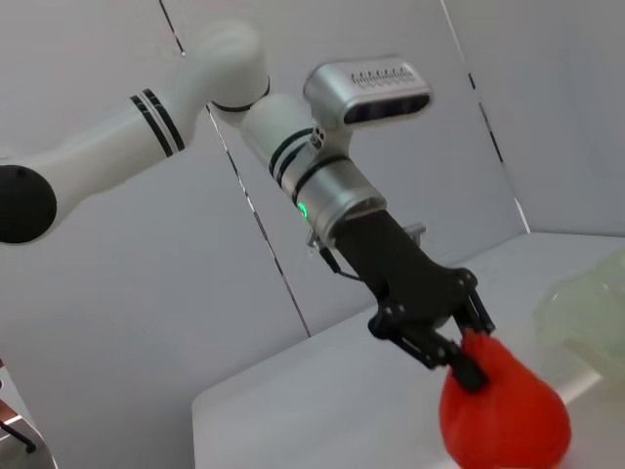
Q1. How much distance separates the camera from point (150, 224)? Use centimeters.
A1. 86.9 cm.

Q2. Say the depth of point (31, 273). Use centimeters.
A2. 83.9 cm.

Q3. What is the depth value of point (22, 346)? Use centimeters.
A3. 84.5 cm.

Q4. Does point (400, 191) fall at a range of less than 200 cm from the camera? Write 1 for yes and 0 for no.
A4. 1

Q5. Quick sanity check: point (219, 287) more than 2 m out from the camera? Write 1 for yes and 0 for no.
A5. 0

